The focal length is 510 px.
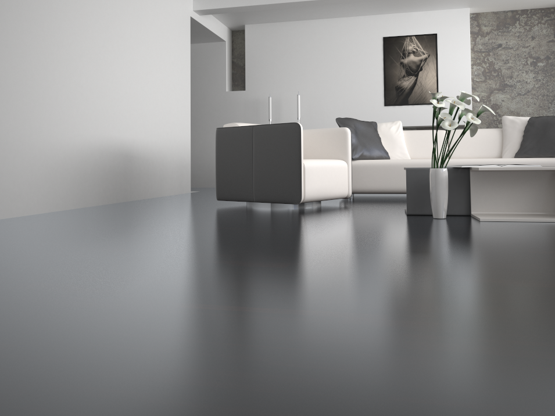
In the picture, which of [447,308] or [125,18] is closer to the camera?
[447,308]

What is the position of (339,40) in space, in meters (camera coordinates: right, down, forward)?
(0.91, -2.44, 7.28)

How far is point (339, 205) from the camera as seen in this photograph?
4.24m

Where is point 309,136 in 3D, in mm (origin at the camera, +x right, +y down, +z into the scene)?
(286, -636, 4537)

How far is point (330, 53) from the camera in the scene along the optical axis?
24.0 ft

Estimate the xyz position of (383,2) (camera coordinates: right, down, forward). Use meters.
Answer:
(1.42, -2.73, 6.56)

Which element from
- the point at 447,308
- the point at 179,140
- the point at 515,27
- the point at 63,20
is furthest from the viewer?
the point at 515,27

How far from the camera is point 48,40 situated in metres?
3.75

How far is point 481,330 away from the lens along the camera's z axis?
1.09 metres

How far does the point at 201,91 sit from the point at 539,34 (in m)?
4.98

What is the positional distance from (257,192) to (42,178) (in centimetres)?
160

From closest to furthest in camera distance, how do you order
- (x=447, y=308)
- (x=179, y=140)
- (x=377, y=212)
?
1. (x=447, y=308)
2. (x=377, y=212)
3. (x=179, y=140)

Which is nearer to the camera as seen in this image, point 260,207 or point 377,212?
point 377,212

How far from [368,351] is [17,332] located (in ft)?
2.36

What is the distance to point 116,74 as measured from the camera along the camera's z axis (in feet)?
15.4

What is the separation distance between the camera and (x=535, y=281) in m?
1.52

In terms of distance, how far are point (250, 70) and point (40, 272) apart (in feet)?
20.9

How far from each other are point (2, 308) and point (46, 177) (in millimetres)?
2794

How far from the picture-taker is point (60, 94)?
12.9ft

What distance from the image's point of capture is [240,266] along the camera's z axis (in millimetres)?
1765

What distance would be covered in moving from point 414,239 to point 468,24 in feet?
18.4

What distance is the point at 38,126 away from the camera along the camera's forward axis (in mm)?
3703

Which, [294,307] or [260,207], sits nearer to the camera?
[294,307]
